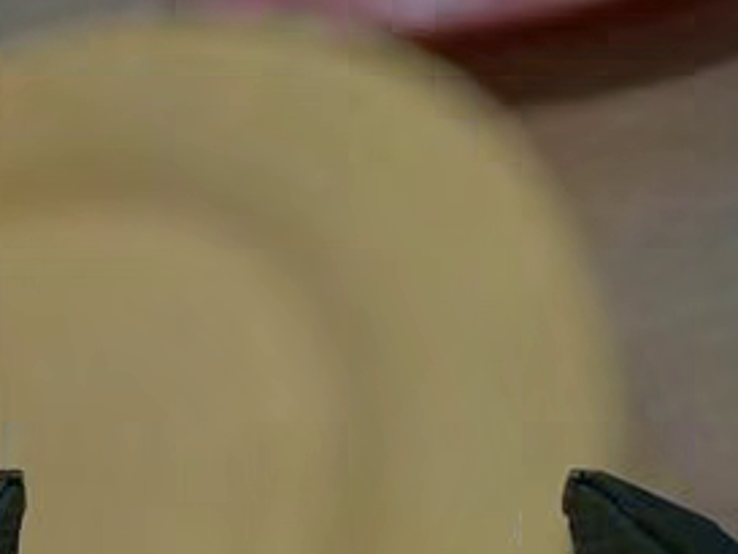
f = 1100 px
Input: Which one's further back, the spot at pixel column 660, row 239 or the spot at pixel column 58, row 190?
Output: the spot at pixel column 58, row 190
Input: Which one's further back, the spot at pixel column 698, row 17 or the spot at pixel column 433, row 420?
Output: the spot at pixel column 698, row 17
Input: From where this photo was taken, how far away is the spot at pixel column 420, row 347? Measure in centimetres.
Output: 15.1 centimeters
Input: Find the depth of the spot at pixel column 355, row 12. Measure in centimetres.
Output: 22.0 centimeters
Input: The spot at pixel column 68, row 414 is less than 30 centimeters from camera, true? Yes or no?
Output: yes
